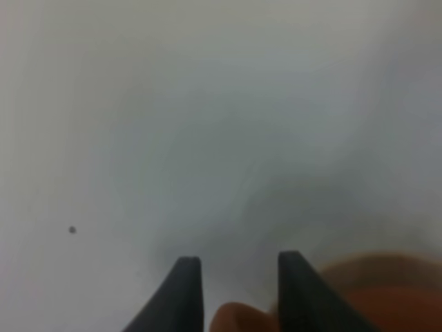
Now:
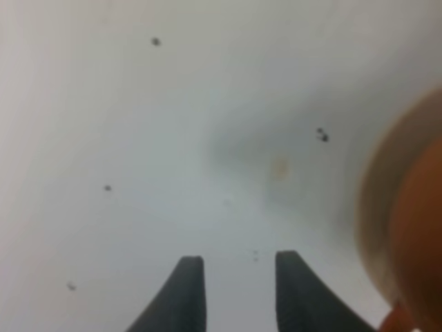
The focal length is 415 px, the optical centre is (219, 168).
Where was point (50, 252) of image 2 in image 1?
out of view
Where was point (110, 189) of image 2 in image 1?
out of view
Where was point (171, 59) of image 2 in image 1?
[68, 235]
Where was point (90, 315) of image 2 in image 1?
out of view
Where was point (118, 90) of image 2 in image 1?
[13, 261]
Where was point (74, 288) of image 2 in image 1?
out of view
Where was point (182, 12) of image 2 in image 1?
[82, 195]
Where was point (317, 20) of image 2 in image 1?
[197, 211]
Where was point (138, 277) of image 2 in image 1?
out of view
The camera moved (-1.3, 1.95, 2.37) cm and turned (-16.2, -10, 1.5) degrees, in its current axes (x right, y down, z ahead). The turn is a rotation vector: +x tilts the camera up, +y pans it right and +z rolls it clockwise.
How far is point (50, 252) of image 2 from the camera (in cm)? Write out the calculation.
Same point in image 1: out of view, so can't triangulate
Estimated depth ~ 19.2 cm
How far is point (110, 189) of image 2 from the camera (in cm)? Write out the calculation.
Same point in image 1: out of view, so can't triangulate
Estimated depth ~ 17.7 cm
